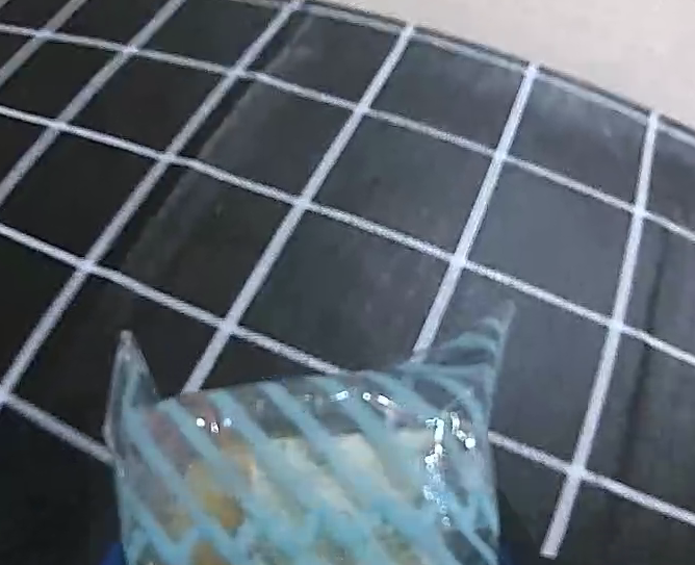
Quick one: point (x=417, y=349) or point (x=226, y=422), which is farther out from the camera?
Farther: point (x=417, y=349)

What is the distance between the camera and point (x=536, y=345)?
It's roughly 0.174 m from the lens.

what is distance of point (x=261, y=541) to the camera
I'd say 0.094 m.

How far from the camera would you say point (x=122, y=187) is?
The depth is 0.201 m.

distance from camera to point (x=122, y=121)?
About 0.218 m.

Looking at this photo, what's the depth of point (x=172, y=459)?
I'd say 0.100 m.

